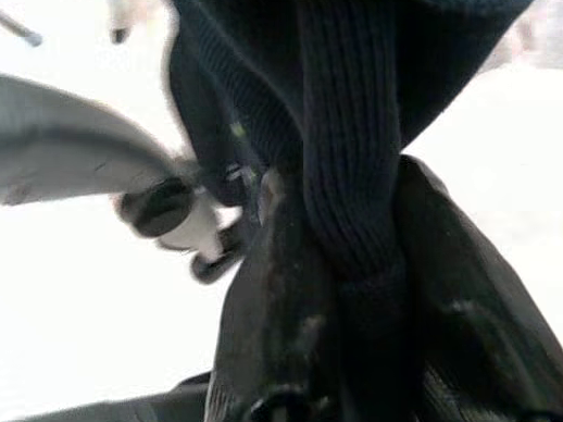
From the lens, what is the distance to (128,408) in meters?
0.323

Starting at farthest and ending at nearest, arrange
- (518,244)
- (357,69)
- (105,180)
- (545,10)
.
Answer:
(545,10) > (518,244) > (105,180) > (357,69)

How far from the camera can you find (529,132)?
82.9 cm

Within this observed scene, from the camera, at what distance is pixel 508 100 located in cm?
85.5

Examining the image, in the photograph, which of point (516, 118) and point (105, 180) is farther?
point (516, 118)

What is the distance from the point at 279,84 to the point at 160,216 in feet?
1.215

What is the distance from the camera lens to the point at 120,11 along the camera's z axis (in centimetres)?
107.5

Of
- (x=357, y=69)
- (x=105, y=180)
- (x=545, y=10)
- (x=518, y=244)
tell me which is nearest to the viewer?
(x=357, y=69)

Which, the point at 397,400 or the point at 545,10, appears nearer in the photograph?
the point at 397,400

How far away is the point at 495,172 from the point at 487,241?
84.2cm

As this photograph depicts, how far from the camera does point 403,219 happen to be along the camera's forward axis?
0.066 meters

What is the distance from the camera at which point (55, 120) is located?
30.2 centimetres

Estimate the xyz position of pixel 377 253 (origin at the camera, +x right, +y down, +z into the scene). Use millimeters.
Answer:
(14, 6, 63)

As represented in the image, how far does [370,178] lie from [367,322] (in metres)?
0.021

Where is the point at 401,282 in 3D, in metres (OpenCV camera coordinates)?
(0.017, 0.010, 0.062)

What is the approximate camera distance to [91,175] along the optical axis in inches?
13.50

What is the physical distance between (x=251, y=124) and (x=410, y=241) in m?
0.044

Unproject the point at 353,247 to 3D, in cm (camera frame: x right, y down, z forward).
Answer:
(1.0, 0.5, 6.2)

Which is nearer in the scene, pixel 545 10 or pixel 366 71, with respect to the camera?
pixel 366 71

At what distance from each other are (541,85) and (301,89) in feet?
3.220

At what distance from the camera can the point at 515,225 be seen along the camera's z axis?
777 millimetres

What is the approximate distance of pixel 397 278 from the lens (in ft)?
0.205

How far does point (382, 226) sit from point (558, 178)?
0.887m
